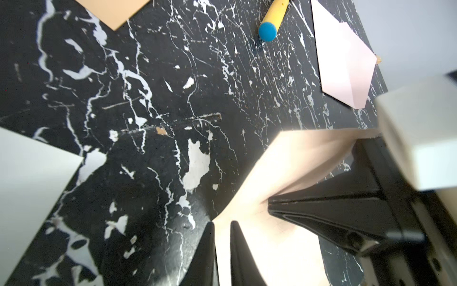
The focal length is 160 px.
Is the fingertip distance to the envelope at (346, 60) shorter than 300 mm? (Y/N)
N
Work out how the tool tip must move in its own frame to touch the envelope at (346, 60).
right by 277 mm, up by 75 mm and forward by 332 mm
